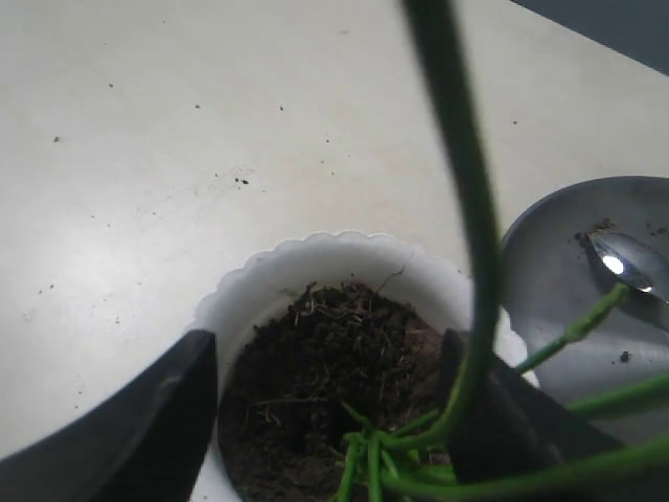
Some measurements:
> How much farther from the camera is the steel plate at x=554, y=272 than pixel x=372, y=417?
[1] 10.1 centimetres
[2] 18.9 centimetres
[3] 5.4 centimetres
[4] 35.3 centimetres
[1]
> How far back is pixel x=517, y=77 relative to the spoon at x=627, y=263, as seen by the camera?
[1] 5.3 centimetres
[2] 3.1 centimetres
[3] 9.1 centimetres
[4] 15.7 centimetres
[4]
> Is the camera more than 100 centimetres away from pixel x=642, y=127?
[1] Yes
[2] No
[2]
